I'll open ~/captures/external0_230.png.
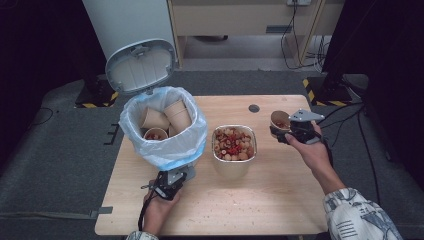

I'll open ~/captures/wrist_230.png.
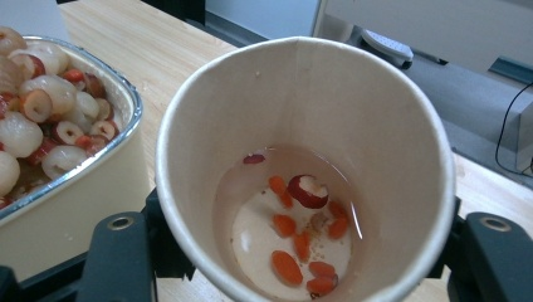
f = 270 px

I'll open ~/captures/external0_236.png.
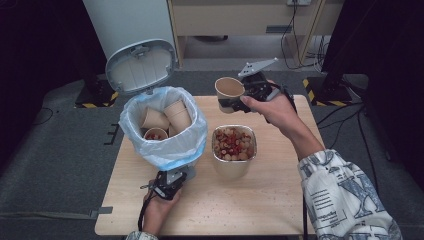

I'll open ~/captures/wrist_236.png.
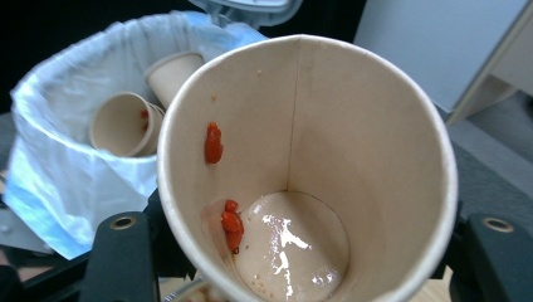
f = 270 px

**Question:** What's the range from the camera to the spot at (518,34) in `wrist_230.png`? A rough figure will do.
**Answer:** Roughly 101 centimetres.

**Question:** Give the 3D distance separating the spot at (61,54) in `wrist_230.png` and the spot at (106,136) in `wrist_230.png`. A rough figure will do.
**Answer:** The distance is about 7 centimetres.

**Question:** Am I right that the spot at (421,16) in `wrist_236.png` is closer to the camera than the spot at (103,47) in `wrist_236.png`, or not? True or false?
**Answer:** False.

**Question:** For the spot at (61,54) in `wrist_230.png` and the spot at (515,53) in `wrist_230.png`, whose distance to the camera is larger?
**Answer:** The spot at (515,53) in `wrist_230.png` is further.

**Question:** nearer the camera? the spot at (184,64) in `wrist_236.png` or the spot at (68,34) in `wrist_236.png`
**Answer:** Going with the spot at (184,64) in `wrist_236.png`.

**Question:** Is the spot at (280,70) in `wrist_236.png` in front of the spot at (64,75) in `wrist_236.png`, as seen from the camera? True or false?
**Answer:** True.

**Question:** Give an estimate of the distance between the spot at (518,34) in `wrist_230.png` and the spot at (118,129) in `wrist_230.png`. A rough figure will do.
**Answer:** My estimate is 140 centimetres.

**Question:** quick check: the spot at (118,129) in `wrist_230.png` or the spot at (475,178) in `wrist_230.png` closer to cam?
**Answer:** The closer one is the spot at (118,129) in `wrist_230.png`.

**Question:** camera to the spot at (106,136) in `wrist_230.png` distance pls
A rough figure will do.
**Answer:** Close to 16 centimetres.

